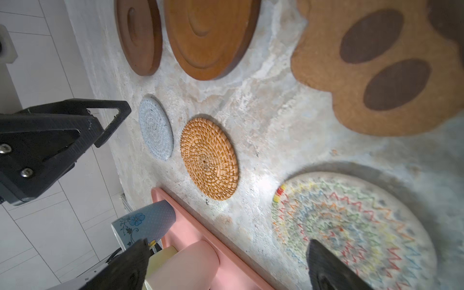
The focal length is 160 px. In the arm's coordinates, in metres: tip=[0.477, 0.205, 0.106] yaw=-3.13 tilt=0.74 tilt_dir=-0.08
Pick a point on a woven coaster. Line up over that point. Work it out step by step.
Woven coaster: at (206, 150)
Spot straight below the gripper: (280, 188)
Offset right in the picture ≈ -0.100 m
Offset up in the picture ≈ 0.007 m
Picture right, in the arm's axes = (cos(yaw), sin(yaw)) = (cos(-3.13), sin(-3.13)) = (-1.000, -0.012)
Picture up, in the arm's axes = (-sin(yaw), cos(yaw)) = (0.012, -1.000)
Move = offset right × picture right + offset up × picture up = -0.100 × (-1.000, -0.012) + 0.007 × (0.012, -1.000) = (0.100, -0.006) m
Target = tip + move = (0.477, 0.205) + (0.100, -0.006) = (0.577, 0.199) m
Distance to move = √(0.100² + (-0.006)²) = 0.100 m
Lined up before the move (within 0.02 m)? 0.100 ≥ 0.02, so no
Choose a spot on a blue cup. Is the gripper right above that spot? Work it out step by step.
Blue cup: at (148, 221)
Spot straight below the gripper: (280, 188)
Offset right in the picture ≈ -0.224 m
Offset up in the picture ≈ -0.150 m
Picture right, in the arm's axes = (cos(yaw), sin(yaw)) = (cos(-3.13), sin(-3.13)) = (-1.000, -0.012)
Picture up, in the arm's axes = (-sin(yaw), cos(yaw)) = (0.012, -1.000)
Move = offset right × picture right + offset up × picture up = -0.224 × (-1.000, -0.012) + (-0.150) × (0.012, -1.000) = (0.222, 0.153) m
Target = tip + move = (0.477, 0.205) + (0.222, 0.153) = (0.699, 0.358) m
Distance to move = √(0.222² + 0.153²) = 0.270 m
Lined up (within 0.02 m)? 0.270 ≥ 0.02, so no
